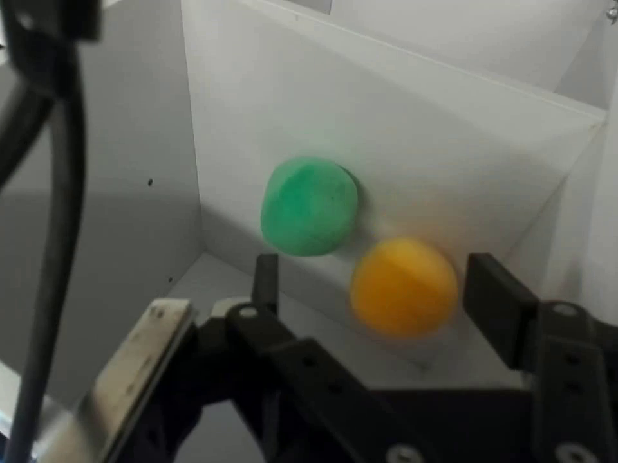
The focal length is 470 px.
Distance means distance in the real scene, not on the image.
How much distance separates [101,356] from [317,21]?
0.320m

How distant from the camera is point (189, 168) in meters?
0.396

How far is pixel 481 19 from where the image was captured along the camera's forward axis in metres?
0.430

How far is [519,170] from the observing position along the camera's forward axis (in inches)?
10.38

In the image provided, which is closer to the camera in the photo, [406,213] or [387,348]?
[406,213]

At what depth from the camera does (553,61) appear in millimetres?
420

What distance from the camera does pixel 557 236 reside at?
225 mm

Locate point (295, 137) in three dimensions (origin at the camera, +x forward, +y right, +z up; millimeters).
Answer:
(327, -9, 66)

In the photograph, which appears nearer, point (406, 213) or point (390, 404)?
point (390, 404)

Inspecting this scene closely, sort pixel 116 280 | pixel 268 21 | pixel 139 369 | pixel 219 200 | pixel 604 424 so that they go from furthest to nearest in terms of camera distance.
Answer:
pixel 219 200 → pixel 116 280 → pixel 268 21 → pixel 139 369 → pixel 604 424

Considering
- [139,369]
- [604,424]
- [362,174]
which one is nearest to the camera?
[604,424]

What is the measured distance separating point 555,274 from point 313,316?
28.8cm

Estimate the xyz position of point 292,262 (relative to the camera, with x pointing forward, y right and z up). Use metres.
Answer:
(0.428, -0.015, -0.028)

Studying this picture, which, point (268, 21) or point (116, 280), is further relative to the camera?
point (116, 280)

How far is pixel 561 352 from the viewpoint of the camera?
0.099 meters

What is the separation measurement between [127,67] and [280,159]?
0.120 m

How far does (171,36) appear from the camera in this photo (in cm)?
30.7

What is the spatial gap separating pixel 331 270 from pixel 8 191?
0.247 meters

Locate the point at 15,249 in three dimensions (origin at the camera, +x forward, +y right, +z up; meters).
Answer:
(0.259, -0.165, -0.010)

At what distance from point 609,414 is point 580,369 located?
0.53 inches

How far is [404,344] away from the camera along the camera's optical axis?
437mm

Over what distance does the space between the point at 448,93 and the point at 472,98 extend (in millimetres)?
13

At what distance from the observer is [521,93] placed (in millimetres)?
239
